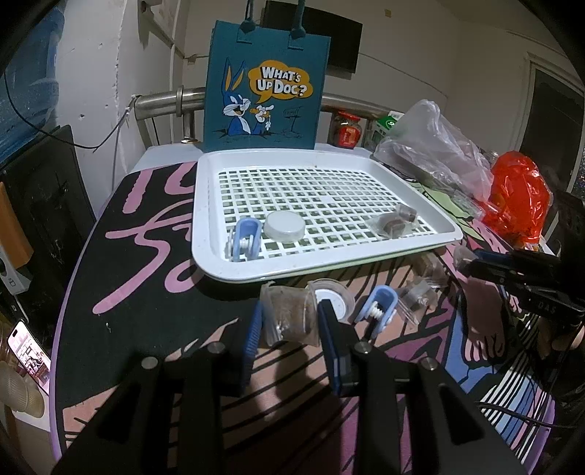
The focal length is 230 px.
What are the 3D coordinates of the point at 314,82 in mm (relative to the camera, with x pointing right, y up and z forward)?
(53, 365, 398)

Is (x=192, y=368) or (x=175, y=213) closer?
(x=192, y=368)

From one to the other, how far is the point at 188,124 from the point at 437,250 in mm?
578

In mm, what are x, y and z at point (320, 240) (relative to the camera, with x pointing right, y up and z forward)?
(29, 7, 218)

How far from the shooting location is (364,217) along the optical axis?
26.5cm

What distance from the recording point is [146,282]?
161mm

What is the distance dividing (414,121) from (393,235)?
0.384 m

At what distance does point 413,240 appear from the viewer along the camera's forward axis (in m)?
0.195

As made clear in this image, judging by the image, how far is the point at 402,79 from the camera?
4.722ft

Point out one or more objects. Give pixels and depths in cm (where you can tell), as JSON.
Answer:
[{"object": "white slotted tray", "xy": [256, 272], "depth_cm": 14.4}, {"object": "phone", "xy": [29, 354]}, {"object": "clear wrapped brown packet", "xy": [289, 316]}, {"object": "red bag", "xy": [519, 197]}, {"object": "blue clip", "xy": [246, 239], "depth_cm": 18.4}, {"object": "white lid", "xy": [284, 227], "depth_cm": 20.6}]

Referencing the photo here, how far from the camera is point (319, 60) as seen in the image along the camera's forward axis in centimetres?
36.6

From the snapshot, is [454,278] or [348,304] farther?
[454,278]

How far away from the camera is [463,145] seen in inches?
15.46

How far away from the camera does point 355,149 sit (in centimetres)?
59.4

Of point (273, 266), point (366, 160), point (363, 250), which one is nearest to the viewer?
point (273, 266)

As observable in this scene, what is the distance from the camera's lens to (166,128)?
761 mm

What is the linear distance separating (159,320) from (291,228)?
137 millimetres

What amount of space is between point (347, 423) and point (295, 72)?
559 millimetres
